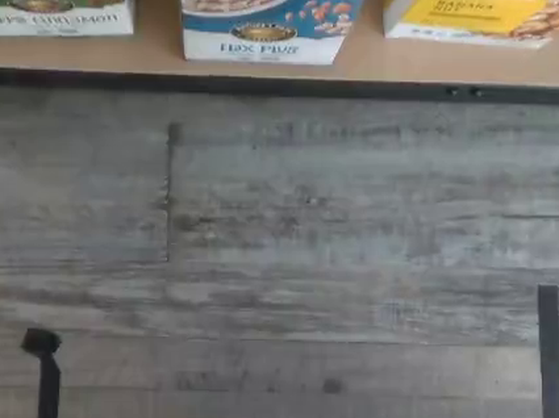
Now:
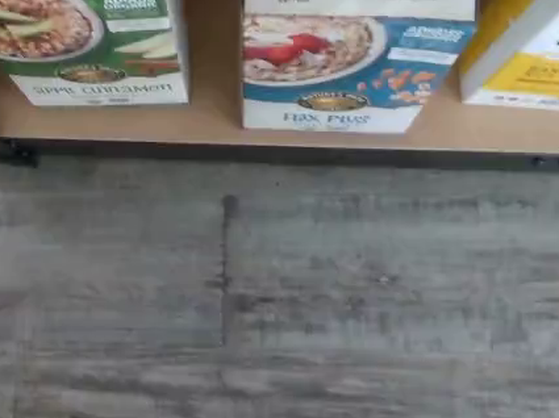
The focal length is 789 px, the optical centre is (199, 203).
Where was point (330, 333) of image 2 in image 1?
[265, 249]
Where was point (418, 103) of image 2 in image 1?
[340, 34]
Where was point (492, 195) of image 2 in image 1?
[413, 123]
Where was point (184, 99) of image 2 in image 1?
[130, 30]
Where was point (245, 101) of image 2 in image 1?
[185, 32]
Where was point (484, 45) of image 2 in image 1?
out of view
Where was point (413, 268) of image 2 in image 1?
[340, 190]
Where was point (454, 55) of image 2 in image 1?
out of view
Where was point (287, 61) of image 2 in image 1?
out of view
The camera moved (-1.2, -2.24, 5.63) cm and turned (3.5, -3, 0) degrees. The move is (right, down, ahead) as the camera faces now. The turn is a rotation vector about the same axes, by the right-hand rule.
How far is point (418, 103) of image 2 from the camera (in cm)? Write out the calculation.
In image 1: (340, 34)
Lens distortion: small
Corrected for the turn = (340, 34) rotated by (-3.5, 3, 0) degrees = (381, 82)
Disparity in x = 381 - 418 = -37 px
Pixels from centre = 381 - 199 = 182 px
Depth = (focal length * move right - pixels from centre * move ahead) / disparity = (789 * (-1.2) - 182 * 5.63) / (-37) = (-946.8 - 1024.66) / (-37) = -1971.46 / (-37) = 53.3 cm
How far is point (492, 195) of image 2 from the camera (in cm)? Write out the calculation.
In image 1: (413, 123)
Lens distortion: small
Corrected for the turn = (413, 123) rotated by (-3.5, 3, 0) degrees = (457, 171)
Disparity in x = 457 - 492 = -35 px
Pixels from centre = 457 - 199 = 258 px
Depth = (focal length * move right - pixels from centre * move ahead) / disparity = (789 * (-1.2) - 258 * 5.63) / (-35) = (-946.8 - 1452.54) / (-35) = -2399.34 / (-35) = 68.6 cm
